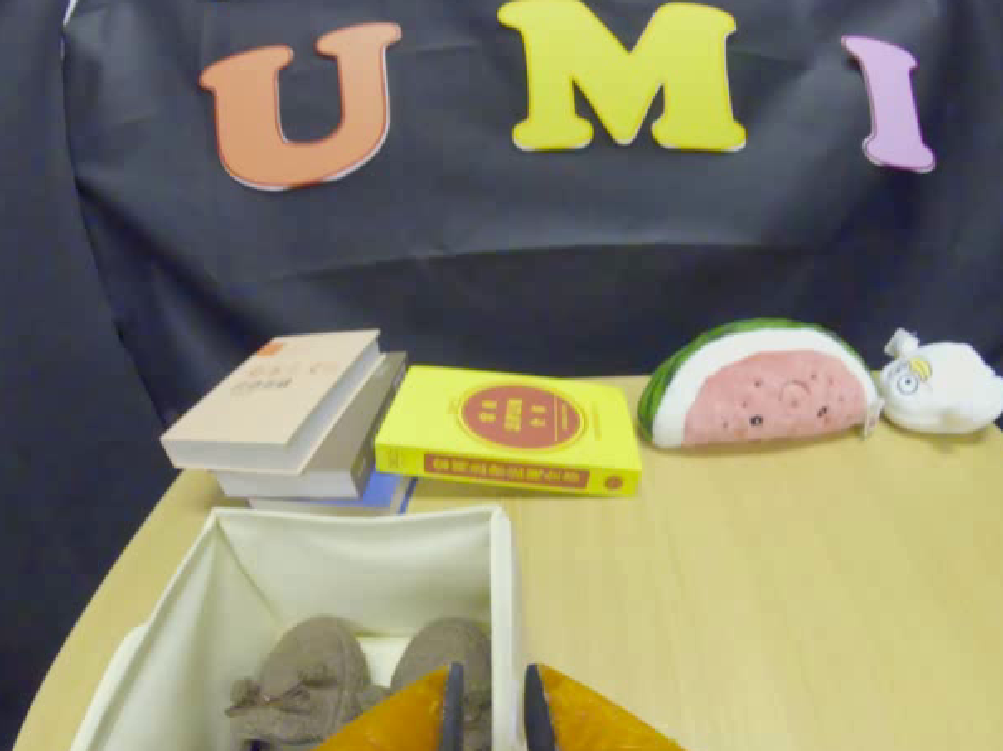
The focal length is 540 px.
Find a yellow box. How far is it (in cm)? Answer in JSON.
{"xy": [491, 430], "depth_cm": 53.9}
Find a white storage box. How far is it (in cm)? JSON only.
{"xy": [397, 571], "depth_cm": 30.4}
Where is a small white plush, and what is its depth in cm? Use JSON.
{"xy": [940, 388], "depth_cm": 51.2}
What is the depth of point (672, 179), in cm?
67.0
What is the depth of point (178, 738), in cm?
20.0
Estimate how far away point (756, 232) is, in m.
0.70
